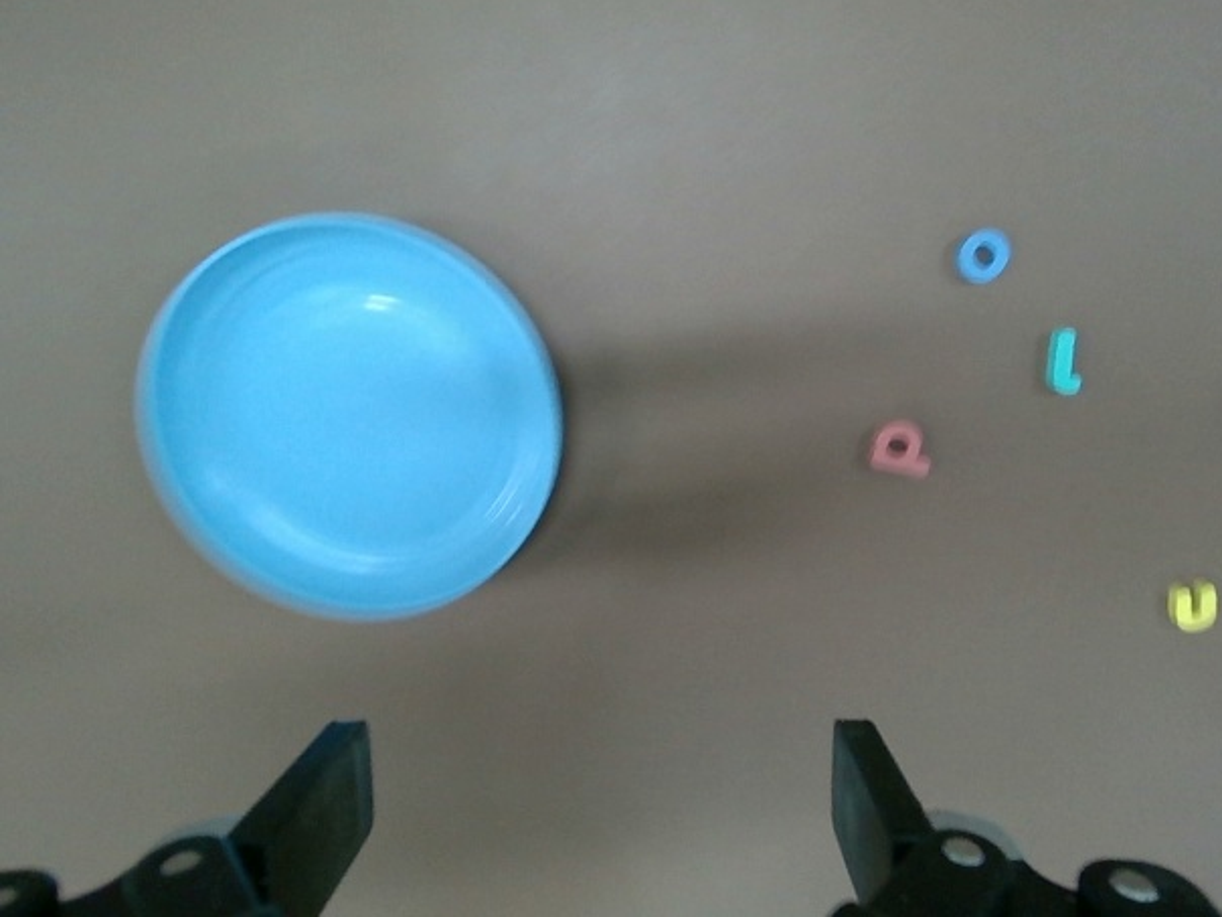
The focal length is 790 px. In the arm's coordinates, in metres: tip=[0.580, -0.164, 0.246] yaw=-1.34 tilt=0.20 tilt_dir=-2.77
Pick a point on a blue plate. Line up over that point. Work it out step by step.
Blue plate: pixel (348, 405)
Going straight down, the gripper lands at: (618, 423)
Offset right in the picture: about -0.133 m
Offset up in the picture: about 0.015 m
Picture right, in the arm's axes = (cos(yaw), sin(yaw)) = (cos(-1.34), sin(-1.34)) = (0.229, -0.973)
Picture up, in the arm's axes = (-sin(yaw), cos(yaw)) = (0.973, 0.229)
Move = offset right * picture right + offset up * picture up = -0.133 * (0.229, -0.973) + 0.015 * (0.973, 0.229) = (-0.016, 0.133) m
Target = tip + move = (0.580, -0.164) + (-0.016, 0.133) = (0.564, -0.031) m
Length of the move = sqrt((-0.016)^2 + 0.133^2) = 0.134 m
Already lined up (within 0.02 m)? 0.134 >= 0.02, so no
